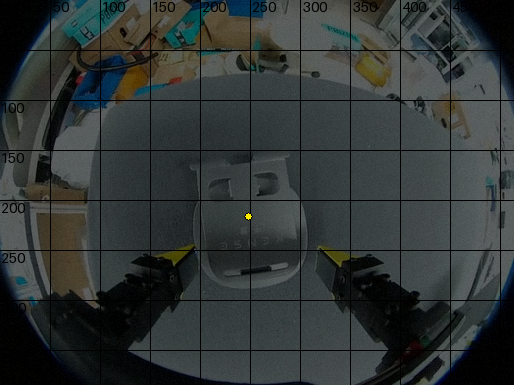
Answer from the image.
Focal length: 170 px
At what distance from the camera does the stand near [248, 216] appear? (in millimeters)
103
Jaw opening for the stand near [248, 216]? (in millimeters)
84
